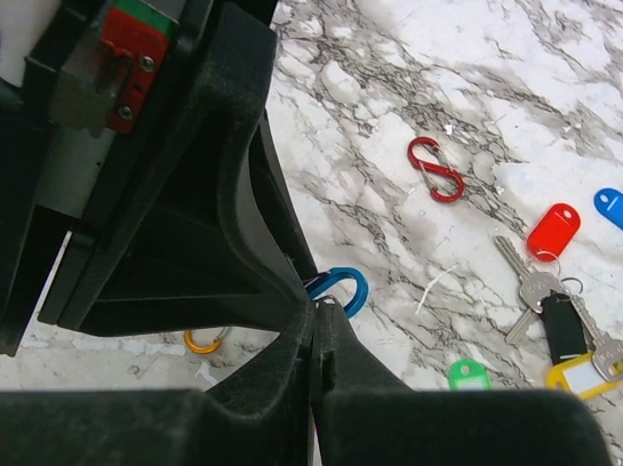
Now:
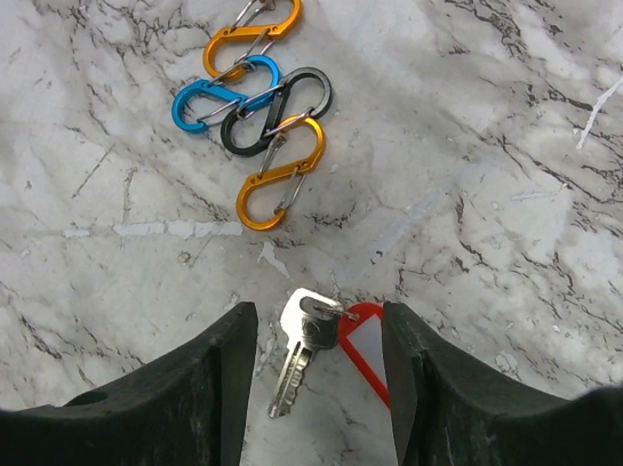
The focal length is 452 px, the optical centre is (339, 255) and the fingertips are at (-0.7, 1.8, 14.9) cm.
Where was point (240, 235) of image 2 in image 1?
[183, 355]
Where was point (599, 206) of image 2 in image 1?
[428, 351]
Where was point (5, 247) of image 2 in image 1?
out of view
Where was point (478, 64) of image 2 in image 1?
[359, 253]
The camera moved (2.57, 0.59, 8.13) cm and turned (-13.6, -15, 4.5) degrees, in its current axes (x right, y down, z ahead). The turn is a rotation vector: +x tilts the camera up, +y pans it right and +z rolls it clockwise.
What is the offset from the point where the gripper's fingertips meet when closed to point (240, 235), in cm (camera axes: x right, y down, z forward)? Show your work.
In image 1: (183, 355)
Lens distortion: small
Without the rotation = (183, 355) rotated by (13.6, 15, -4.5) degrees = (313, 250)
Parallax in x = 313 - 240 = 73 px
Pixels from centre = 313 - 339 = -26 px
Depth = (focal length * move right - pixels from centre * move ahead) / parallax = (452 * 2.57 - (-26) * 8.13) / 73 = (1161.64 - (-211.38)) / 73 = 1373.02 / 73 = 18.8 cm
Right of the camera = (x - centre x) * depth / focal length = (240 - 339) * 18.8 / 452 = -4.1 cm
Down from the camera = (y - centre y) * depth / focal length = (235 - 255) * 18.8 / 452 = -0.8 cm
Offset = (right, down, depth) - fingertips = (-4.1, -0.8, 18.8) - (-0.7, 1.8, 14.9) = (-3.4, -2.6, 3.9) cm
Is that point where the fingertips would close? no
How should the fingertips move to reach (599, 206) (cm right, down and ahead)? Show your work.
In image 1: (428, 351)
Lens distortion: small, but the point shifts too little to triangulate reliably
Depth by eye ~ 16.0 cm
Right of the camera = (x - centre x) * depth / focal length = (599 - 339) * 16.0 / 452 = 9.2 cm
Down from the camera = (y - centre y) * depth / focal length = (206 - 255) * 16.0 / 452 = -1.7 cm
Offset = (right, down, depth) - fingertips = (9.2, -1.7, 16.0) - (-0.7, 1.8, 14.9) = (9.9, -3.5, 1.1) cm
Is that point where the fingertips would close? no
